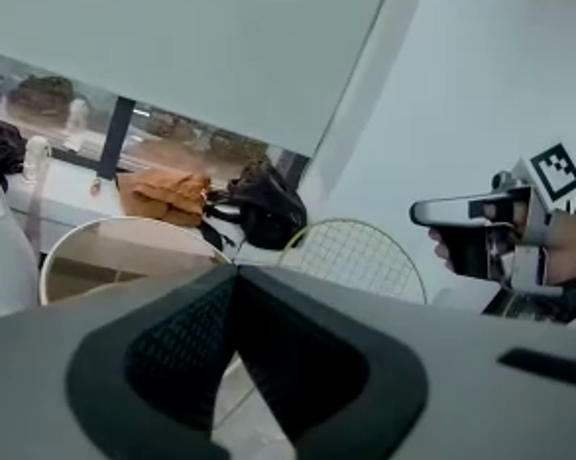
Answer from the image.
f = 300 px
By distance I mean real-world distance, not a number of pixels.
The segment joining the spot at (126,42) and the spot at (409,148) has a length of 128.5 cm.
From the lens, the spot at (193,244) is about 107.7 cm away.
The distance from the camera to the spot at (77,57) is 75.8 cm.
